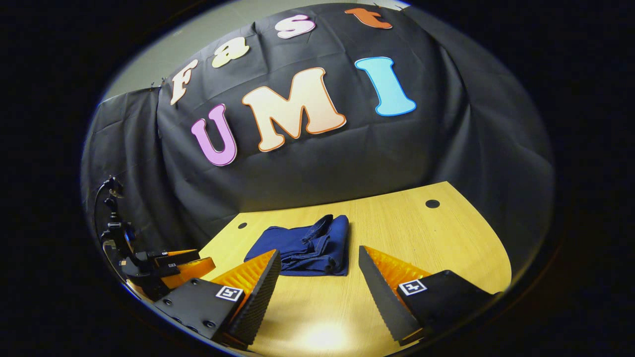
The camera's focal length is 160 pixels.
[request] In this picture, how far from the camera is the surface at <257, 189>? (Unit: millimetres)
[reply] The camera is 840 millimetres from the surface at <257, 189>.
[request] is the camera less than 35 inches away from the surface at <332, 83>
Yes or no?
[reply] Yes.
